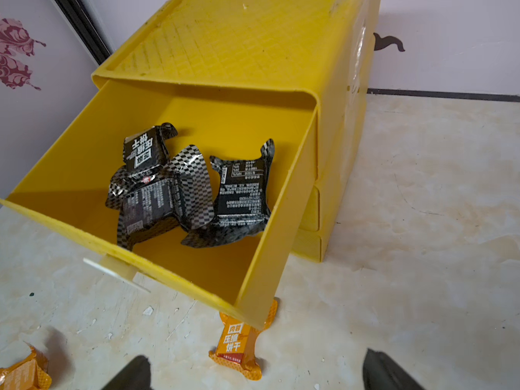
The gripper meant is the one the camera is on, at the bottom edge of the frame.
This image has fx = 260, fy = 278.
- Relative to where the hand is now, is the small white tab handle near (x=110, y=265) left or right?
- Left, as far as I can tell.
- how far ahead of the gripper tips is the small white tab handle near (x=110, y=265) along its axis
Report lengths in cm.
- Estimated 5.3 cm.
